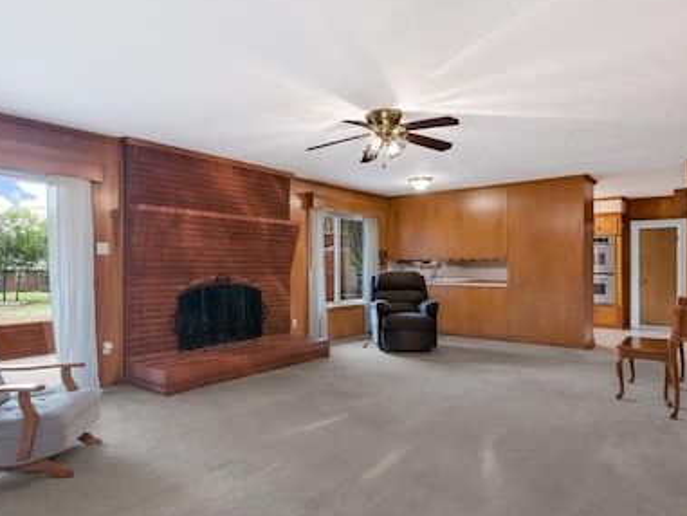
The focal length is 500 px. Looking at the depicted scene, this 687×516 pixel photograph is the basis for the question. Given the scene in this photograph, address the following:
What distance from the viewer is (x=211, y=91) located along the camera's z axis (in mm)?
3480

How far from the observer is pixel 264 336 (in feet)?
20.2

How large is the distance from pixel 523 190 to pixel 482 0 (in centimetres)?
580

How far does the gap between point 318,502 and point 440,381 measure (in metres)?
2.90

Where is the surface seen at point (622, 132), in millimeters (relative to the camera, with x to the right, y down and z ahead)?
(2574, -1178, 5095)

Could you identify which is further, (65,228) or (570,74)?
(65,228)

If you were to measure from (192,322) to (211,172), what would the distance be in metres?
1.73

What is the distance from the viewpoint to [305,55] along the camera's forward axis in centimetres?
295

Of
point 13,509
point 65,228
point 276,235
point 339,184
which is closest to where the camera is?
point 13,509

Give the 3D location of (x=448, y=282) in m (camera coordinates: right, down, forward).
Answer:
(1.67, 0.41, 8.60)

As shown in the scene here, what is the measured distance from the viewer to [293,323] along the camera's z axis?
6.93 meters

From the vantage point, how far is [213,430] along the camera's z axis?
347 centimetres

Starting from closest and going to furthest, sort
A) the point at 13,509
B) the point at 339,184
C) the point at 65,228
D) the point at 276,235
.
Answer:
1. the point at 13,509
2. the point at 65,228
3. the point at 276,235
4. the point at 339,184

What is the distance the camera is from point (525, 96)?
3.88m

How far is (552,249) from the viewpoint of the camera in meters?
7.63

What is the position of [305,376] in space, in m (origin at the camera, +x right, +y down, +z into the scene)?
(-0.43, 1.25, 5.25)

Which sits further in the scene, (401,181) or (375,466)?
(401,181)

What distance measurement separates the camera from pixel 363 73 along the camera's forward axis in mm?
3245

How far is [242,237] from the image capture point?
5.93 m

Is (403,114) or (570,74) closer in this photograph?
(570,74)

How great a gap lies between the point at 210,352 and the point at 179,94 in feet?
9.19

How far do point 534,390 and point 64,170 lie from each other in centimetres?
477

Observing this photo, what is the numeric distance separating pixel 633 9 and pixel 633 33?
301mm
